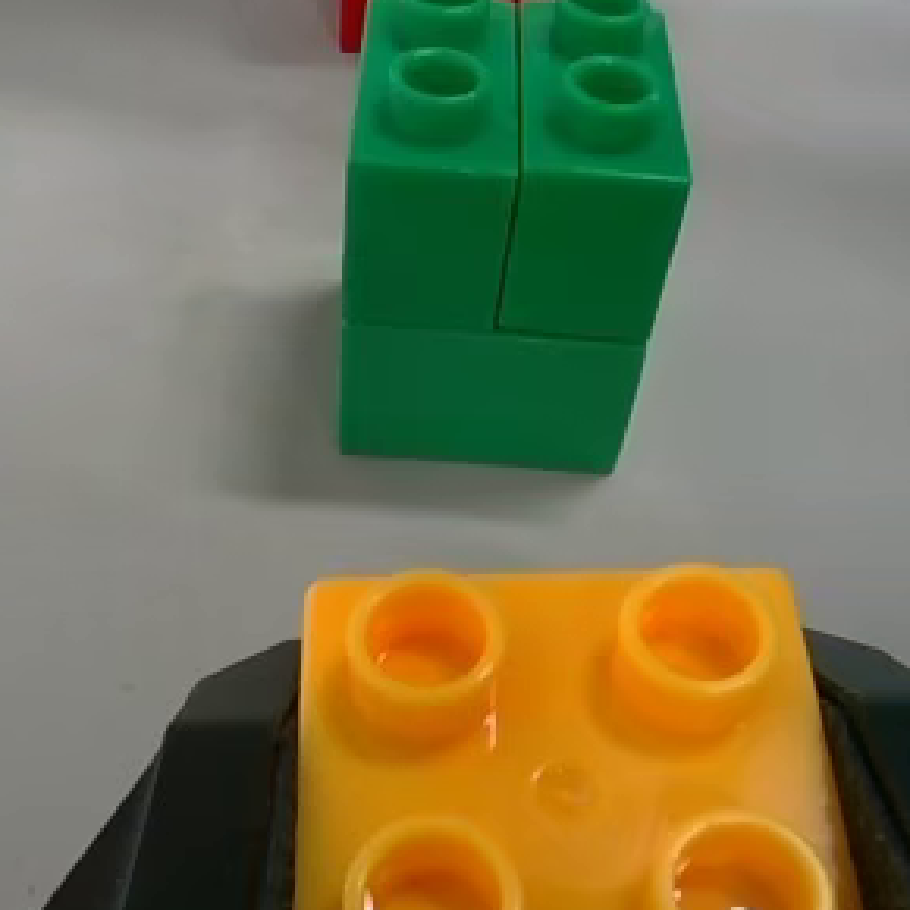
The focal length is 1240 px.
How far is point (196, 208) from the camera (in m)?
0.155
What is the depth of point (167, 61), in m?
0.175
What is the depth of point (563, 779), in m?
0.074
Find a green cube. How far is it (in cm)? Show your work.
Position in the image: (600, 199)
Opposite edges: (521, 152), (690, 165)
Apparent size = sqrt((690 - 521)^2 + (165 - 152)^2) = 169 px
Real size: about 1.5 cm
Depth = focal length * real size / apparent size = 1240 * 1.5 / 169 = 11.0 cm
